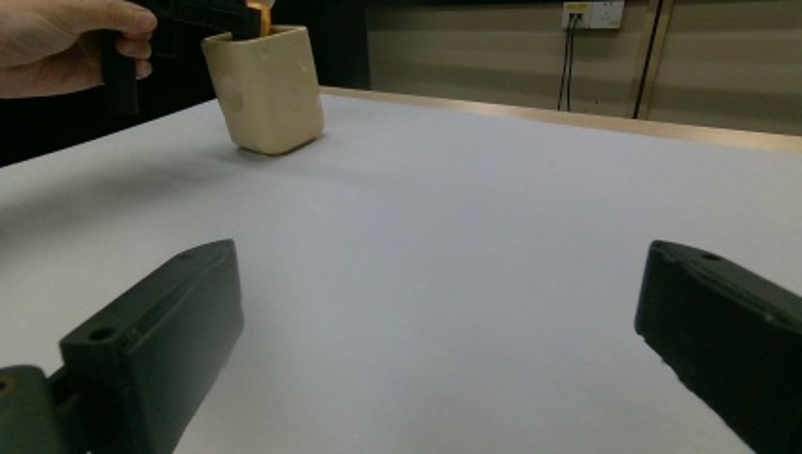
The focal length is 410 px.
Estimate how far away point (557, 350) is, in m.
0.185
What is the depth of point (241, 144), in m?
0.423
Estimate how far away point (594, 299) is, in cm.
20.8
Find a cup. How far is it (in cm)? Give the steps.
Pixel: (263, 74)
Endpoints: (255, 41), (278, 154)
Span in pixels = sqrt((278 - 255)**2 + (154 - 41)**2) = 115 px
Real span ~ 10.2 cm
Distance = focal length * real span / span in pixels = 410 * 10.2 / 115 = 36.4 cm
